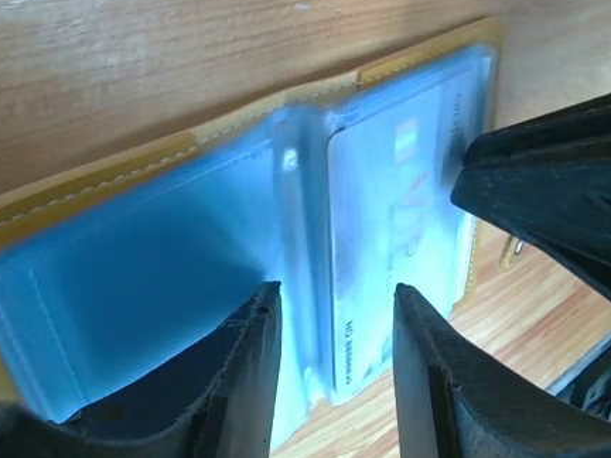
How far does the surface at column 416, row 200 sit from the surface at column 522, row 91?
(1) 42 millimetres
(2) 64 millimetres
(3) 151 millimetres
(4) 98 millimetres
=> (2)
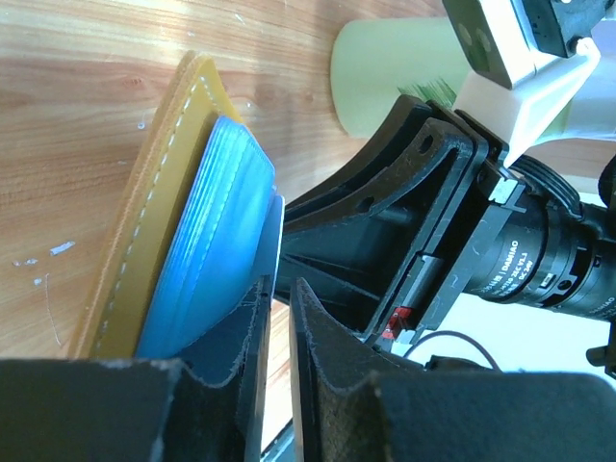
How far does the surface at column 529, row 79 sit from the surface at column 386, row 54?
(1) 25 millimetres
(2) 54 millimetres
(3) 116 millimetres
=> (3)
